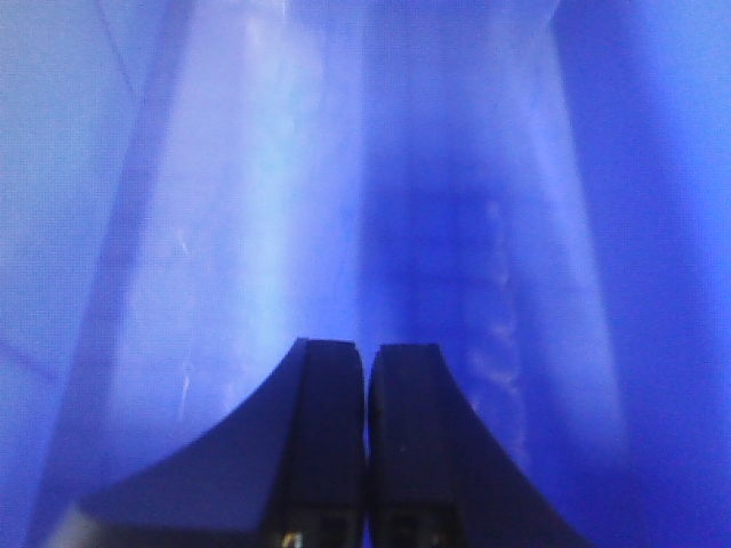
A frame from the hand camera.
[request] need distance the spot at (102, 125) to the spot at (691, 222)
Report lengths in cm.
[reply] 32 cm.
[request] how far is it the spot at (247, 192) to the spot at (478, 375)
Report lengths in cm.
[reply] 18 cm.
[request] How far away does the spot at (102, 125) sit from the point where this was shot, in cm?
[reply] 33 cm.
[request] Tell me how far into the scene the spot at (478, 375) sits, measured from the camera. Report lengths in cm.
[reply] 32 cm.
